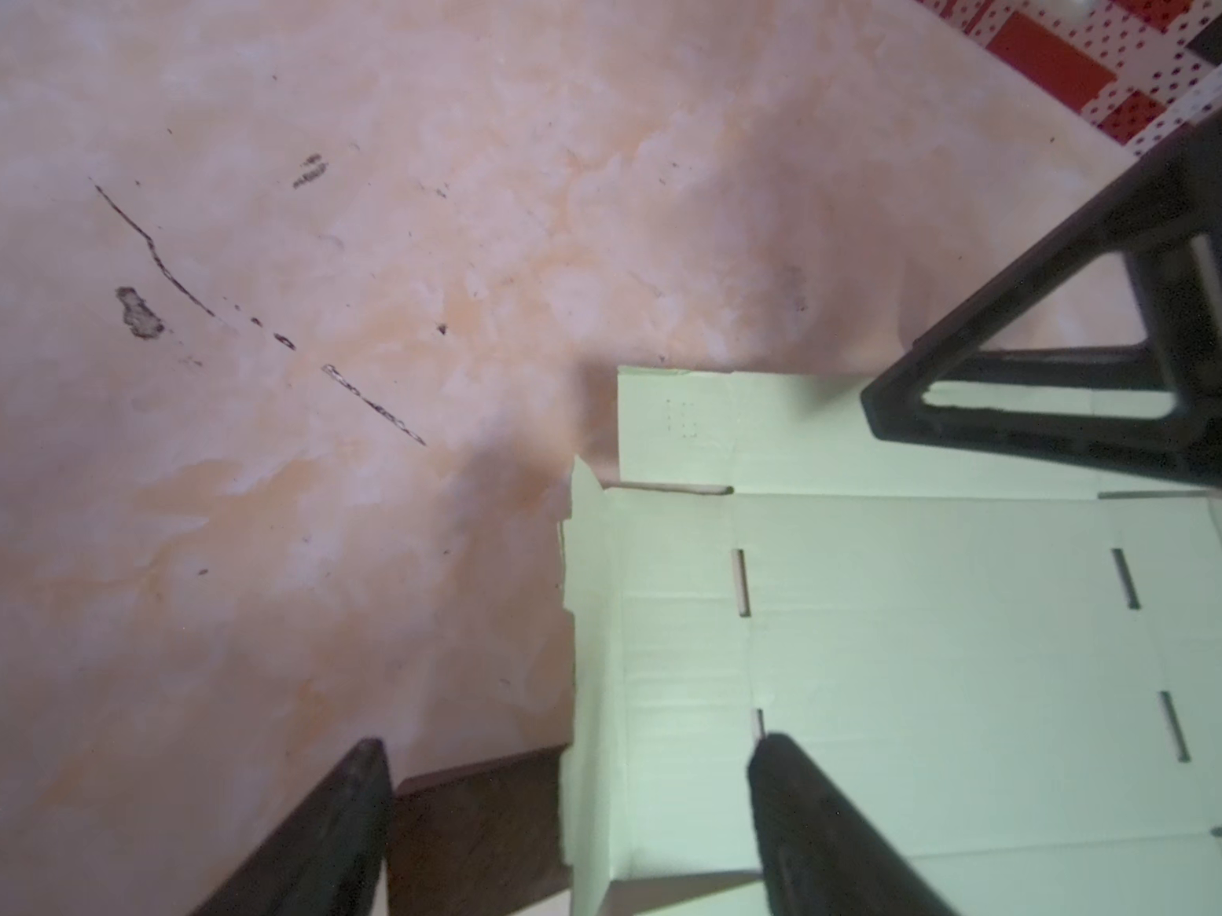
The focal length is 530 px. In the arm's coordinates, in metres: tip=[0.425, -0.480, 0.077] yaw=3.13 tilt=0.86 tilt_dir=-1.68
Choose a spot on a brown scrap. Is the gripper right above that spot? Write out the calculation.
Brown scrap: pixel (475, 833)
Spot straight below the gripper: (547, 750)
Gap right in the picture ≈ -0.018 m
Gap up in the picture ≈ -0.016 m
Picture right, in the arm's axes = (cos(yaw), sin(yaw)) = (cos(3.13), sin(3.13)) = (-1.000, 0.012)
Picture up, in the arm's axes = (-sin(yaw), cos(yaw)) = (-0.012, -1.000)
Move = gap right × picture right + gap up × picture up = -0.018 × (-1.000, 0.012) + (-0.016) × (-0.012, -1.000) = (0.018, 0.016) m
Target = tip + move = (0.425, -0.480) + (0.018, 0.016) = (0.443, -0.464) m
Distance to move = √(0.018² + 0.016²) = 0.024 m
Lined up (within 0.02 m)? 0.024 ≥ 0.02, so no
